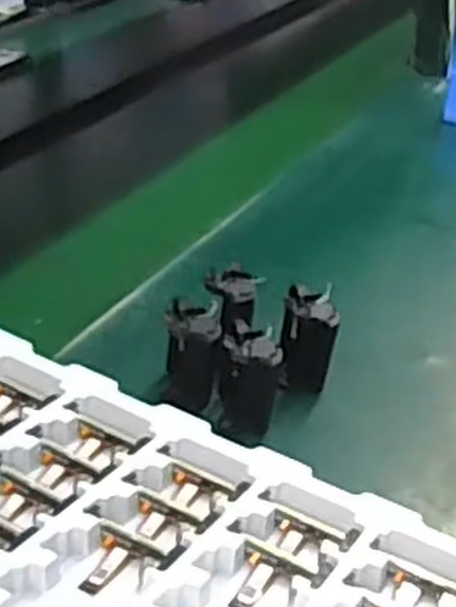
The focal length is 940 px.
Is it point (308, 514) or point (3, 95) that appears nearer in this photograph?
point (308, 514)

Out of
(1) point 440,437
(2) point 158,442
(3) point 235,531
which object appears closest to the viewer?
(3) point 235,531

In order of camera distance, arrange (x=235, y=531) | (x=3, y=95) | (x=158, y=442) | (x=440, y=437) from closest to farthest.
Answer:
(x=235, y=531) < (x=158, y=442) < (x=440, y=437) < (x=3, y=95)

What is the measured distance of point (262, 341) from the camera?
0.673 m

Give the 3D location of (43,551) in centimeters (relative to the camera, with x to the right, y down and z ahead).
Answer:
(-10.3, 13.9, 51.6)

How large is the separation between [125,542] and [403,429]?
270 mm

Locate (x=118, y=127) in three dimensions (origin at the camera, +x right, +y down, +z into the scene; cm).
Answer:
(-19.4, -30.9, 174.8)

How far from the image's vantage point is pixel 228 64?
5.897ft

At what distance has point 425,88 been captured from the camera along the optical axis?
4.461 ft

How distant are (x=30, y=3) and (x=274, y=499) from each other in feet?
4.073

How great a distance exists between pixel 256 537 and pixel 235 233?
43.2cm

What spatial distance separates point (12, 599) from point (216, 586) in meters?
0.114

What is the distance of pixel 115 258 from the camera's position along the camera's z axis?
89.4cm

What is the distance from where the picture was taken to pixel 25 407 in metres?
0.629

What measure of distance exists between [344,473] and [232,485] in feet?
0.388

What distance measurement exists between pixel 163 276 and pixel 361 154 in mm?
401

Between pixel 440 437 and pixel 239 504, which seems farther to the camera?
pixel 440 437

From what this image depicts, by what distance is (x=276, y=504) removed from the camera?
0.579 metres

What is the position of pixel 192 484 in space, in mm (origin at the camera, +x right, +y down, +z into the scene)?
(-23, 117, 598)

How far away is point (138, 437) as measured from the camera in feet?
2.036

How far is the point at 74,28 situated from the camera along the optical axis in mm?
1677

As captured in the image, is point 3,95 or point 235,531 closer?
point 235,531

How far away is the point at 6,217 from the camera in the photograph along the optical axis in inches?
63.95
